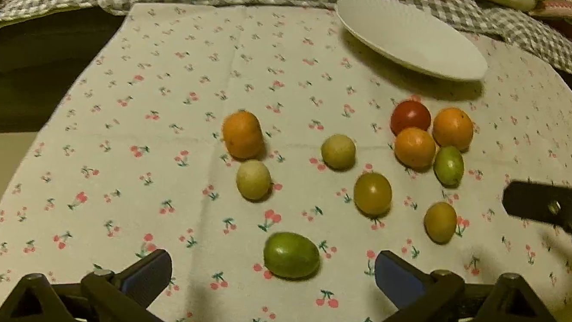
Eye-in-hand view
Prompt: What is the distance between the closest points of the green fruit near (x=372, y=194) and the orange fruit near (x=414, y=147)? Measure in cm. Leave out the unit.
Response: 3.9

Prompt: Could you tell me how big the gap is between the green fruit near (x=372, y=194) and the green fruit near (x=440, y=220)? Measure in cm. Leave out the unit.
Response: 2.8

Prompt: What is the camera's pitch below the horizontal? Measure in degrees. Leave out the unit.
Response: 48

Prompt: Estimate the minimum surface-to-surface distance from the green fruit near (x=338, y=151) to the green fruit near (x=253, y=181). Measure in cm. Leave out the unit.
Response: 4.6

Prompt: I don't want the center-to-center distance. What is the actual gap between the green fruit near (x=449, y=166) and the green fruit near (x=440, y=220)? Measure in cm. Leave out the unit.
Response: 3.6

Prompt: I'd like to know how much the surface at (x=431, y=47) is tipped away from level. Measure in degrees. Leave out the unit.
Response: 25

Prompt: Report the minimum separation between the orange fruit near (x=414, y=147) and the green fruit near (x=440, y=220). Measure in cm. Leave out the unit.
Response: 4.5

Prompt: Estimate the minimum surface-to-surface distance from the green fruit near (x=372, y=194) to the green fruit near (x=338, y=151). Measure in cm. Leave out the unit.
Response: 2.3

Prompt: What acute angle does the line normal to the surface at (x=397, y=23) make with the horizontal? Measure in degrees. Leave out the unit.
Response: 59

